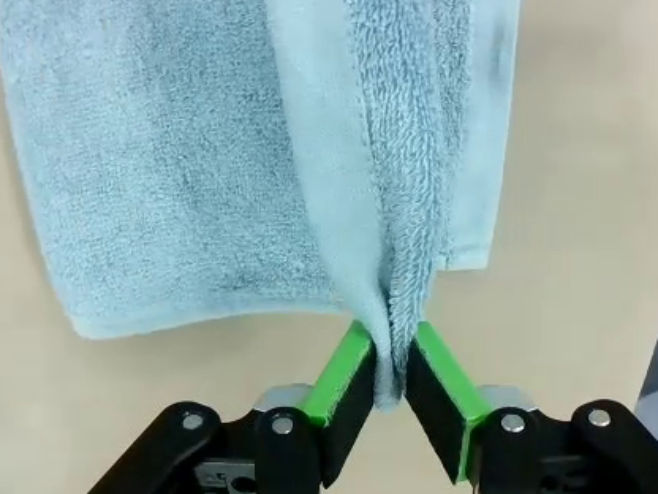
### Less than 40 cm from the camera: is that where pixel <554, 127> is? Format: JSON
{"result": true}

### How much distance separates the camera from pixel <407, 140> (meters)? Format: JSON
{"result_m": 0.143}

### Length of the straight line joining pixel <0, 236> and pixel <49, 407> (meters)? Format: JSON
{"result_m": 0.079}

